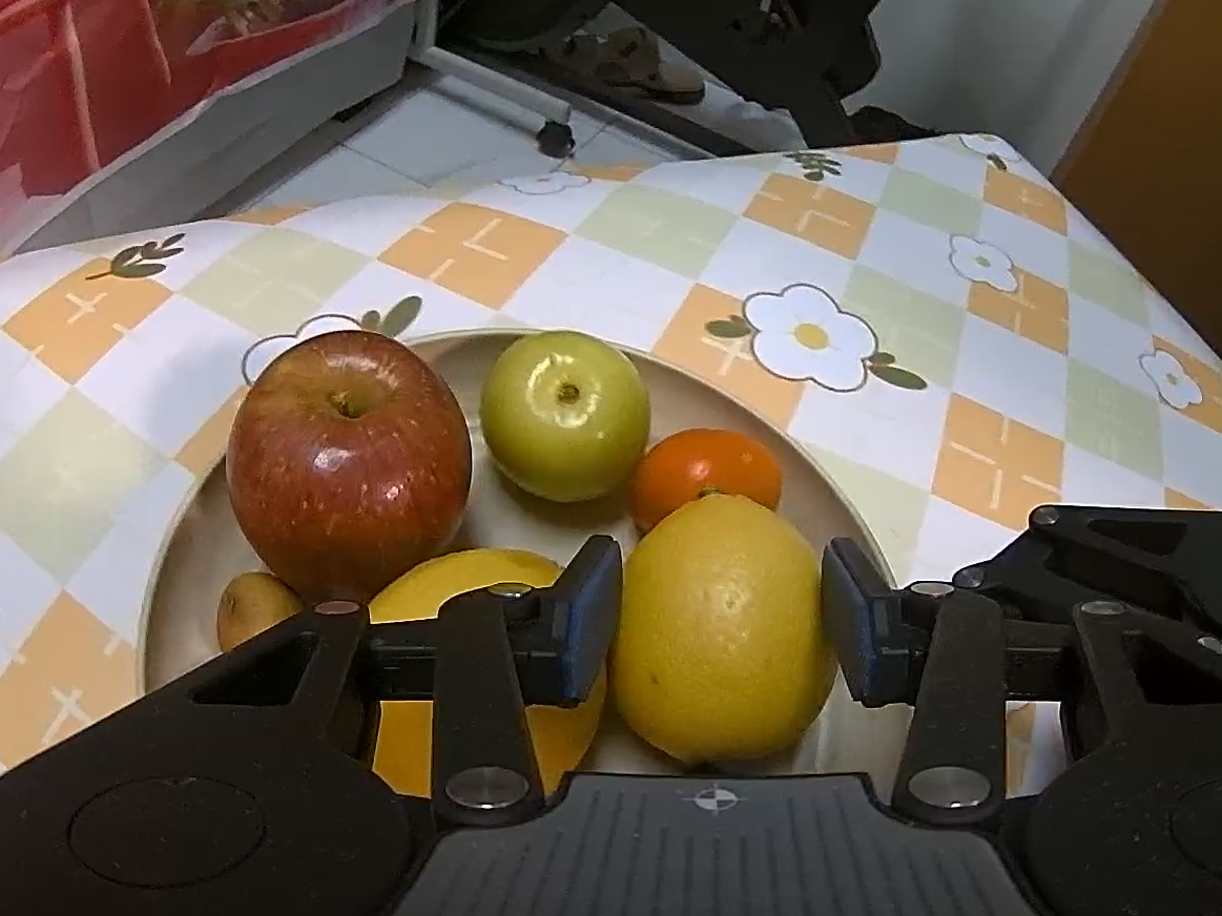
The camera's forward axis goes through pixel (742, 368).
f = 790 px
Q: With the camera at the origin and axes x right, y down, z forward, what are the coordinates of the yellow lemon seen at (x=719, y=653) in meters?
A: 0.000, 0.052, 0.139
